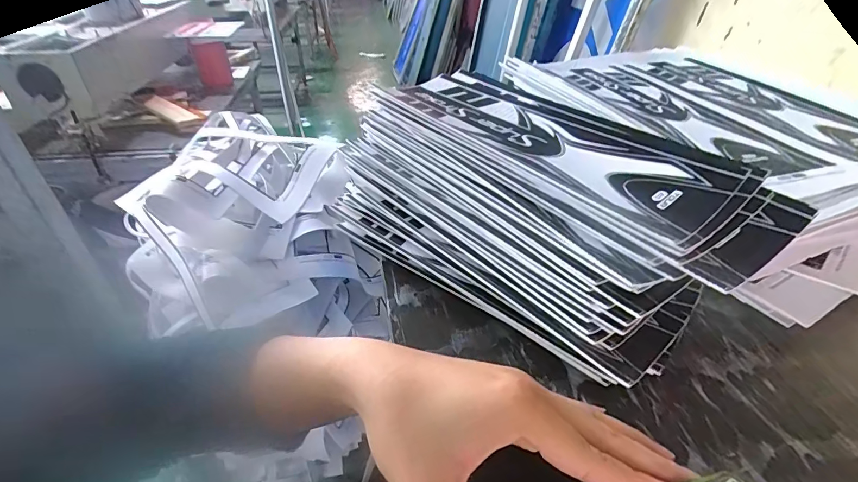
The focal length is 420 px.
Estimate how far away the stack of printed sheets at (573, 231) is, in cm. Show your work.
Edges: (374, 89), (719, 288)
Real size ≈ 30.9 cm
Size in the image = √((719 - 374)² + (288 - 89)²) = 398 px
Distance = focal length · real size / size in the image = 420 · 30.9 / 398 = 32.6 cm
